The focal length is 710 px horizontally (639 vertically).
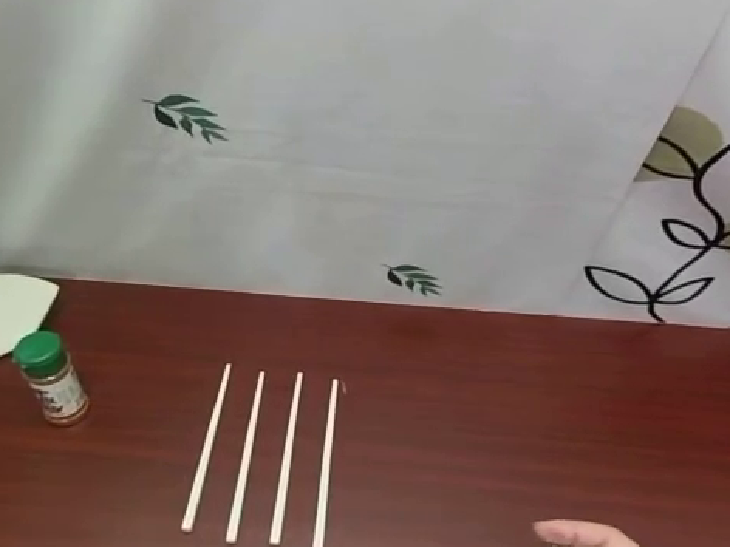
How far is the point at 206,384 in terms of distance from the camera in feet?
2.121

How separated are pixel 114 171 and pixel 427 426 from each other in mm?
364

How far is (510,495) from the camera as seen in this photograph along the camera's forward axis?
57.3 cm

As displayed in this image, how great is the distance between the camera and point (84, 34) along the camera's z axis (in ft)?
1.603

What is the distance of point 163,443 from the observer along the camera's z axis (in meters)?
0.597

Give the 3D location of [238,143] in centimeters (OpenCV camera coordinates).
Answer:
(-10.4, -11.7, 57.0)

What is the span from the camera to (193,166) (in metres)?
0.591

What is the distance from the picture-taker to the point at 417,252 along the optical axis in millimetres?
667

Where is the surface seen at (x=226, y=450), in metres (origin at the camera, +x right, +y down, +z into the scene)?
(-0.116, 0.163, 0.595)

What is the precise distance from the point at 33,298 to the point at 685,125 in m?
0.596

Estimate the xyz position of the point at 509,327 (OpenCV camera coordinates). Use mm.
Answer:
(149, 62, 754)

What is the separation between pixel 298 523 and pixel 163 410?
0.538 feet

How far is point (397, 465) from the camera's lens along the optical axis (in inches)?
23.37

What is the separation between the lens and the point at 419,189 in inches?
23.78

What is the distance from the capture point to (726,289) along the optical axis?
68.8 cm
